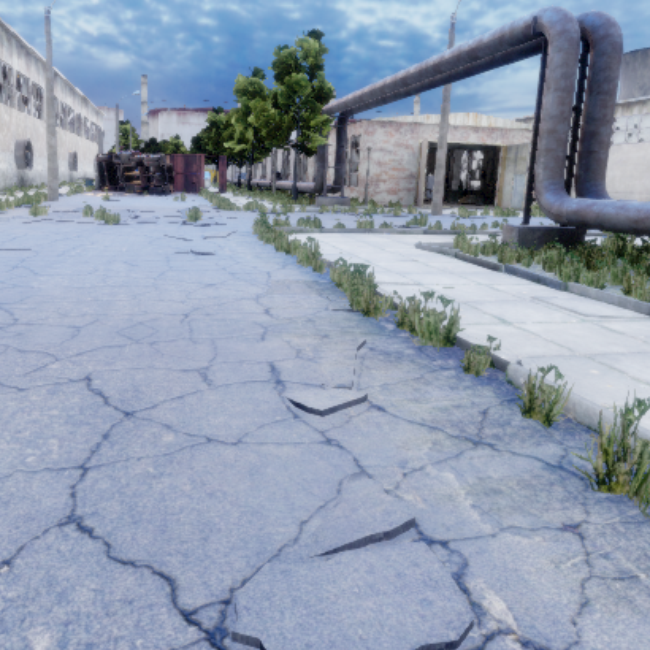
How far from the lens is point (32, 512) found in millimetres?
2215

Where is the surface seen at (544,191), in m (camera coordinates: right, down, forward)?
(4.62, -2.93, 11.14)

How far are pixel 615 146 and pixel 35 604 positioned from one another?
47185mm

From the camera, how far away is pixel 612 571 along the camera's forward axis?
7.51 ft

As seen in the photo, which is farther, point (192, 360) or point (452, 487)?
point (192, 360)

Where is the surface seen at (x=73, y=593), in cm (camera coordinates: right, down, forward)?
(-91, 94, 185)

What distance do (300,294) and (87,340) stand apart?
2927 millimetres

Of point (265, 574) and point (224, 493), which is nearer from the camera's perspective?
point (265, 574)

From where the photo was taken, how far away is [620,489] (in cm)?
281

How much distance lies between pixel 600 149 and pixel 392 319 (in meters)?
8.37

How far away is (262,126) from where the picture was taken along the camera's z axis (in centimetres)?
2553

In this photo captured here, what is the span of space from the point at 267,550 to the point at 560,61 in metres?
11.6

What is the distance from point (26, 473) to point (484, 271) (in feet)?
26.6

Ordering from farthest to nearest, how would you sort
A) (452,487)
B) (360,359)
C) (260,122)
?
(260,122) > (360,359) > (452,487)

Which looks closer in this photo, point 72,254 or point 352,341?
point 352,341

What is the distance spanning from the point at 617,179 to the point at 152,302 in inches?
1716

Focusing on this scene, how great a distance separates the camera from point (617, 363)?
480cm

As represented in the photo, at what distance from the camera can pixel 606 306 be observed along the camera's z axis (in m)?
6.91

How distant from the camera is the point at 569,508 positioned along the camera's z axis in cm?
267

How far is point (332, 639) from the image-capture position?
70.0 inches

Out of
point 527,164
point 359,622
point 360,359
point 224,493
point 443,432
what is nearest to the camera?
point 359,622

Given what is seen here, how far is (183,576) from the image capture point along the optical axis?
199 cm

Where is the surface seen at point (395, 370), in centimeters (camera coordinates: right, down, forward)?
(54, 33, 423)
